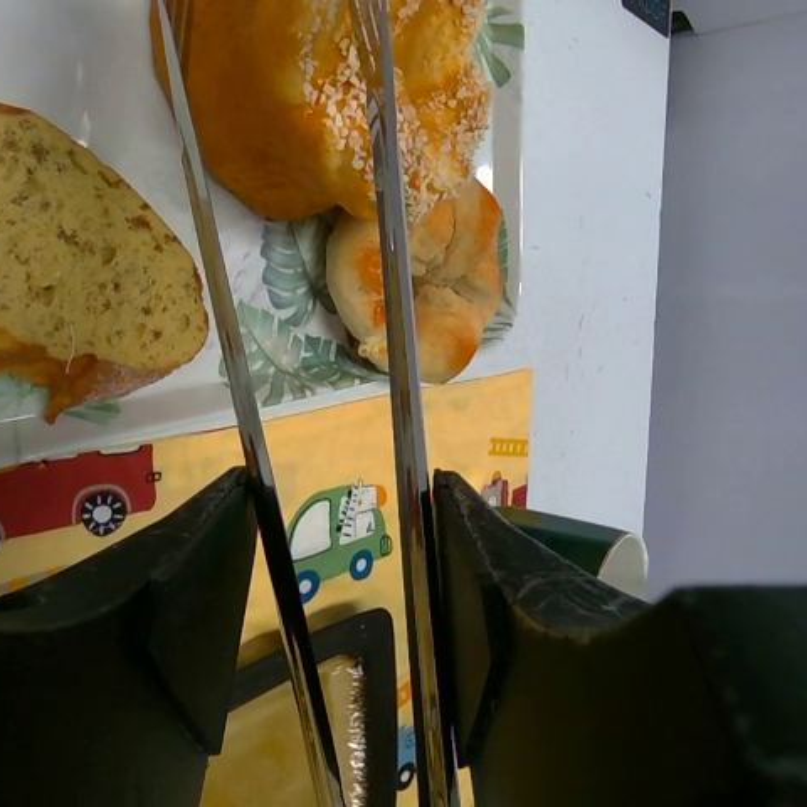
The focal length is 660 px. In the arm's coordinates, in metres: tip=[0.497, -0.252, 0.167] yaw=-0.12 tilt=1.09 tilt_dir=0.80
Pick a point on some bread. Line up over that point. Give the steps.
Bread: pixel (19, 256)
Going straight down, the gripper lands at: (343, 484)
Error right in the picture ≈ -0.024 m
Error up in the picture ≈ 0.059 m
Picture right, in the arm's axes = (cos(yaw), sin(yaw)) = (cos(-0.12), sin(-0.12)) = (0.993, -0.120)
Picture up, in the arm's axes = (-sin(yaw), cos(yaw)) = (0.120, 0.993)
Move = error right × picture right + error up × picture up = -0.024 × (0.993, -0.120) + 0.059 × (0.120, 0.993) = (-0.017, 0.061) m
Target = tip + move = (0.497, -0.252) + (-0.017, 0.061) = (0.480, -0.191) m
Distance to move = √((-0.017)² + 0.061²) = 0.063 m
Lined up to begin with (within 0.02 m)? 0.063 ≥ 0.02, so no
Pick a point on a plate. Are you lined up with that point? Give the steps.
Plate: pixel (71, 59)
Going straight down, the gripper lands at: (343, 484)
Error right in the picture ≈ 0.003 m
Error up in the picture ≈ 0.128 m
Picture right, in the arm's axes = (cos(yaw), sin(yaw)) = (cos(-0.12), sin(-0.12)) = (0.993, -0.120)
Picture up, in the arm's axes = (-sin(yaw), cos(yaw)) = (0.120, 0.993)
Move = error right × picture right + error up × picture up = 0.003 × (0.993, -0.120) + 0.128 × (0.120, 0.993) = (0.018, 0.127) m
Target = tip + move = (0.497, -0.252) + (0.018, 0.127) = (0.515, -0.125) m
Distance to move = √(0.018² + 0.127²) = 0.128 m
Lined up (within 0.02 m)? 0.128 ≥ 0.02, so no
